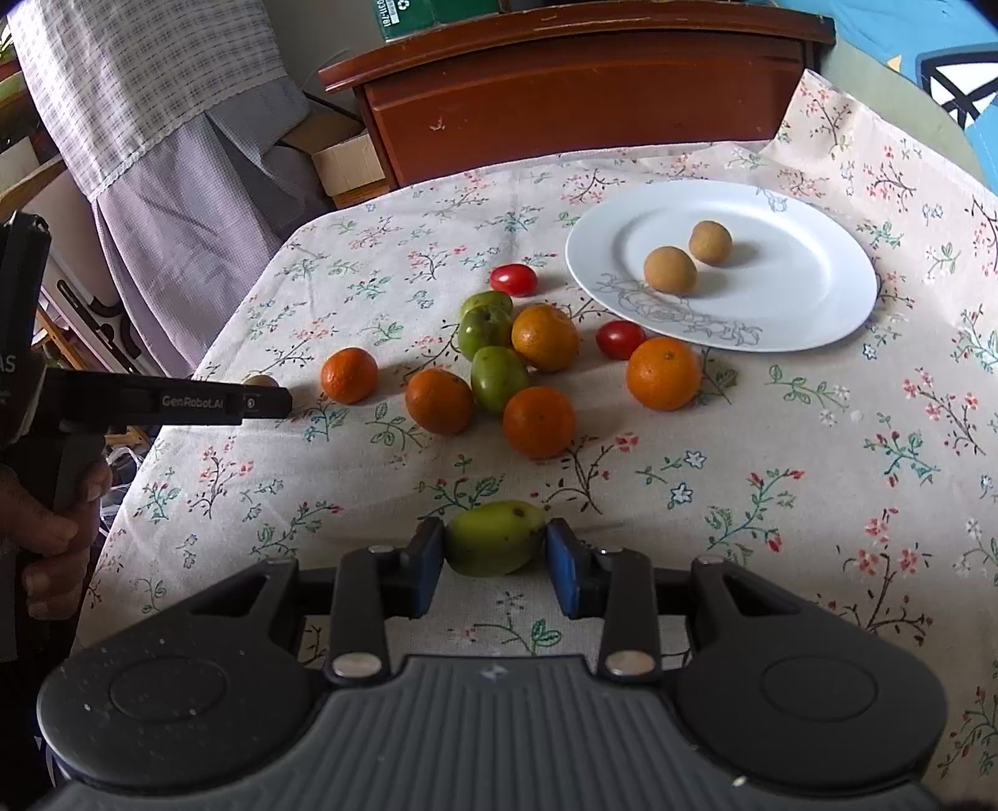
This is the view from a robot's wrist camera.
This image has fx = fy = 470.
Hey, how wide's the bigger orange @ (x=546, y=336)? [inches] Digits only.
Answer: 1.4
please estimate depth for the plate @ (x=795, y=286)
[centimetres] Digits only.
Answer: 22.9
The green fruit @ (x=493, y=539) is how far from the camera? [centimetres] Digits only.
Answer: 13.6
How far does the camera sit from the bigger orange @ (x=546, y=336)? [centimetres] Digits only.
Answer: 21.7
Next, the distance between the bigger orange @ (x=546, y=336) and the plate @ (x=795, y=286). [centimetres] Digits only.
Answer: 16.3
